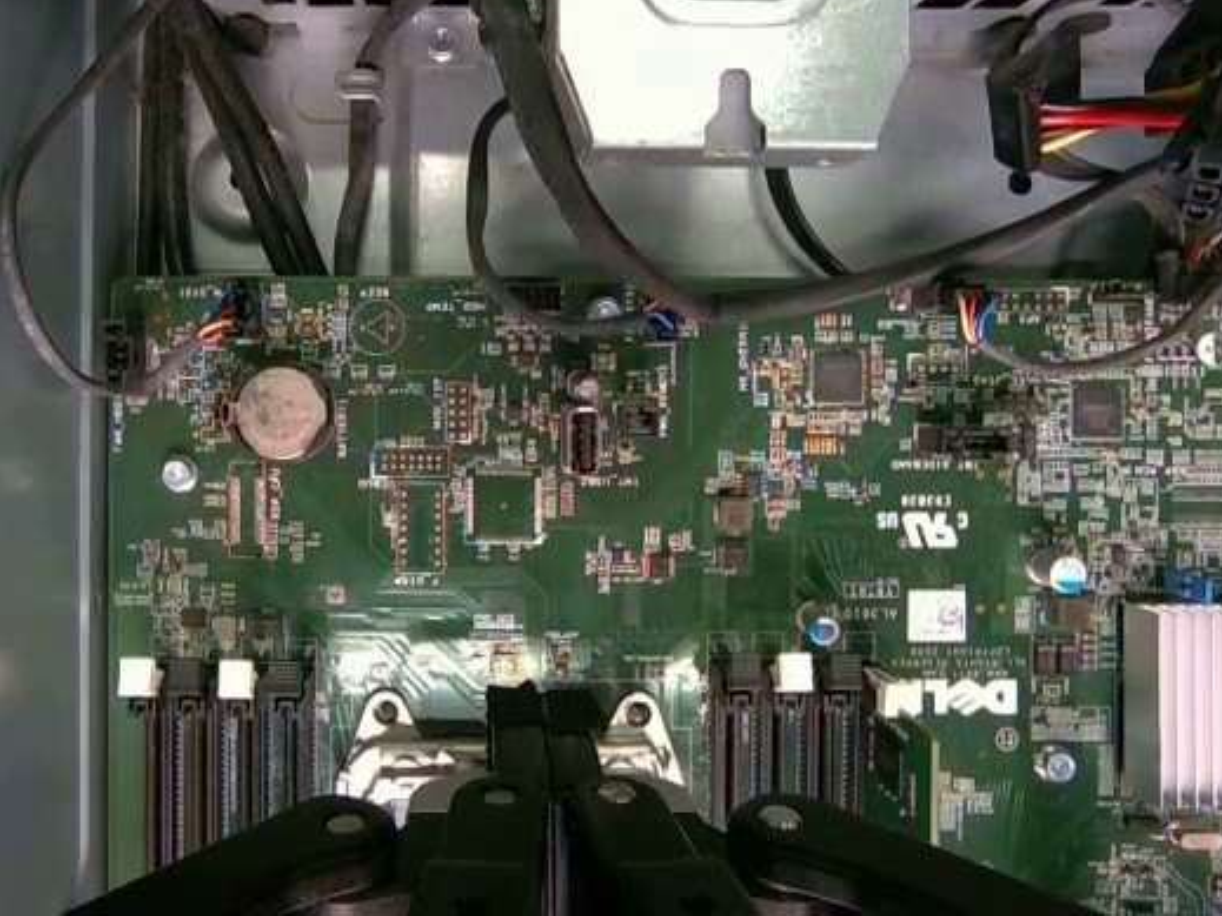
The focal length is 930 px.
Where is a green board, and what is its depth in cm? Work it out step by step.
Pixel: (618, 514)
Endpoints: (112, 578), (1122, 604)
Apparent span = sqrt((1122 - 112)^2 + (604 - 578)^2) = 1010 px
Physical span ≈ 22.6 cm
Depth = focal length * physical span / apparent span = 930 * 22.6 / 1010 = 20.8 cm
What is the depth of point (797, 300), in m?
0.198
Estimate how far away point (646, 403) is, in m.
0.204
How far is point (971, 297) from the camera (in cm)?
18.8
